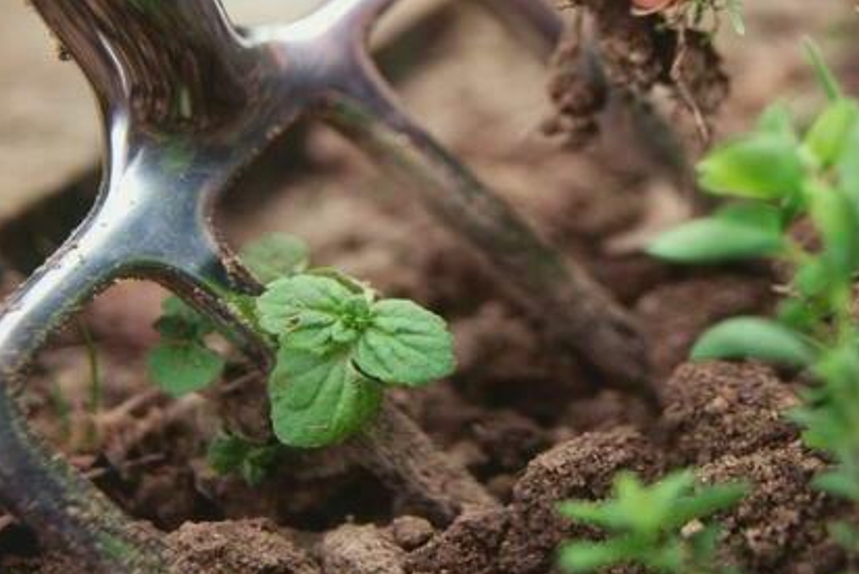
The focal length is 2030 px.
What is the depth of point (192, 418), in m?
0.456
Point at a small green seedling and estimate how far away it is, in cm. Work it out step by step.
Location: (307, 349)
Edges: (151, 353), (451, 349)
Span in pixels = sqrt((451 - 151)**2 + (353 - 349)**2) = 300 px
Actual span ~ 5.9 cm
Distance from the camera = focal length * actual span / span in pixels = 2030 * 5.9 / 300 = 39.9 cm
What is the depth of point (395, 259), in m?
0.533
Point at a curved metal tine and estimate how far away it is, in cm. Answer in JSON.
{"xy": [434, 163], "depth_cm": 46.7}
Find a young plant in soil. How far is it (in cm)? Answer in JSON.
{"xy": [822, 305], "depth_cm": 35.3}
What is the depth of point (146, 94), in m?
0.426
